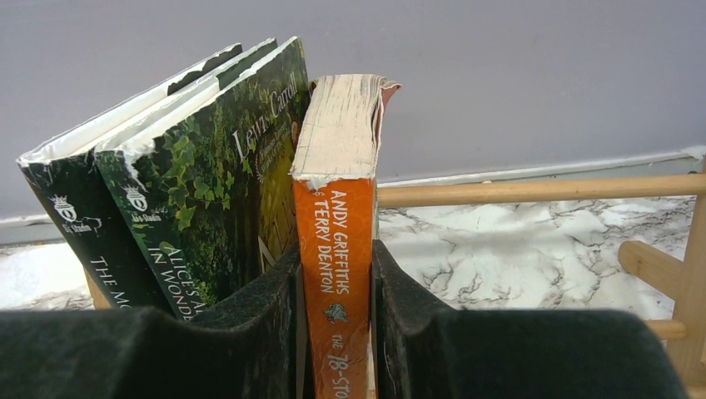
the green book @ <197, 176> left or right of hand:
left
